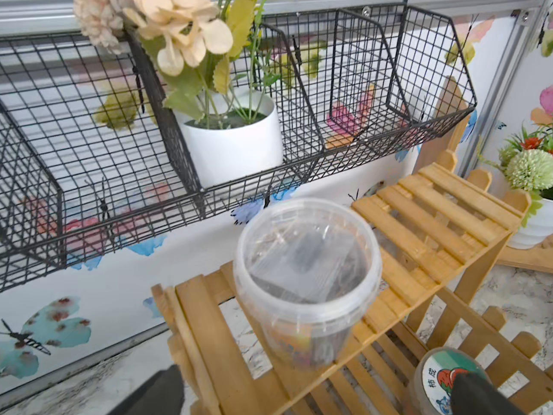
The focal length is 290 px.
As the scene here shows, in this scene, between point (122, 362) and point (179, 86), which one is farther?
point (122, 362)

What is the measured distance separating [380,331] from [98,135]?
13.02 inches

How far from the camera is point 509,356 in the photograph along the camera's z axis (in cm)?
27.6

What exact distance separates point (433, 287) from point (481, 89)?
1.950ft

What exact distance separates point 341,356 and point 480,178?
8.52 inches

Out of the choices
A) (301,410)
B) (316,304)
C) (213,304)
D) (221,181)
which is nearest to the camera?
(316,304)

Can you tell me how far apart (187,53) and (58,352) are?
0.47 meters

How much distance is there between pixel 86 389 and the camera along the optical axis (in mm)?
432

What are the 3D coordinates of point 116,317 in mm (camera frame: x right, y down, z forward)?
(-238, 157, 468)

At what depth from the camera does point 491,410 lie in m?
0.07

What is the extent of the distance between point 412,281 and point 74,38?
0.32 m

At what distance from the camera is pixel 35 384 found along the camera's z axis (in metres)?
0.45

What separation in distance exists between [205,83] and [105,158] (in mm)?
183

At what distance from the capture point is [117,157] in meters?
0.36

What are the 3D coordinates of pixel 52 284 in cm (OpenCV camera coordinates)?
(-27.9, 9.3, 40.5)

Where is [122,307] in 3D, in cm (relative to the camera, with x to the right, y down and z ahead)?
(-22.7, 14.2, 46.5)

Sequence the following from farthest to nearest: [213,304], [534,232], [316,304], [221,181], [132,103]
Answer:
[534,232], [132,103], [221,181], [213,304], [316,304]

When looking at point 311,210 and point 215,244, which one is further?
point 215,244

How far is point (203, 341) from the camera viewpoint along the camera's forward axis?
17.4cm

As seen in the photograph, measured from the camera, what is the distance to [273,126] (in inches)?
10.31

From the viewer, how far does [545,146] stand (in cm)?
39.5

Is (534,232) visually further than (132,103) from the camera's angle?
Yes

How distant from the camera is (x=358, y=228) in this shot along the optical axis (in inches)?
5.45
